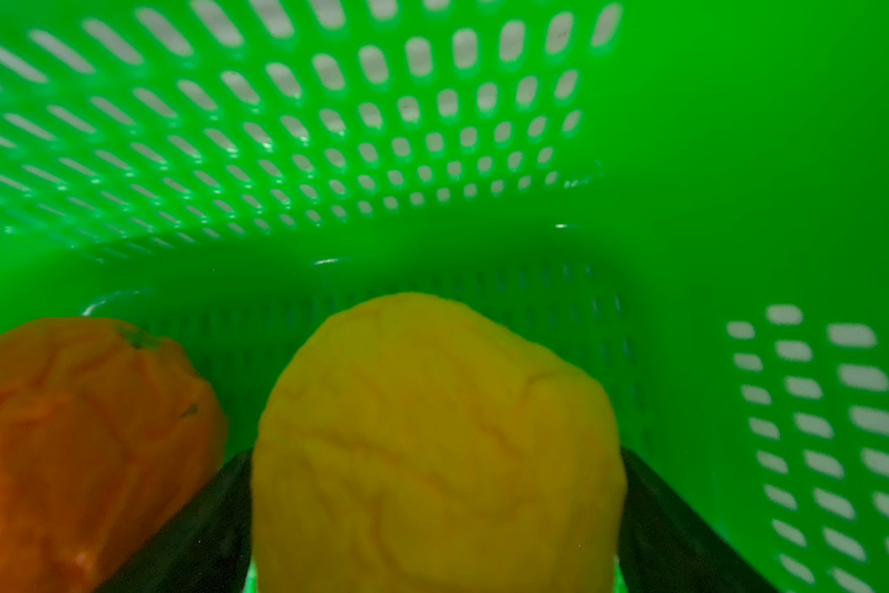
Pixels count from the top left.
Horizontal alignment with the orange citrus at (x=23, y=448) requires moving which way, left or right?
Left.
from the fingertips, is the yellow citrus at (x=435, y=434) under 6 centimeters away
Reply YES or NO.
YES.
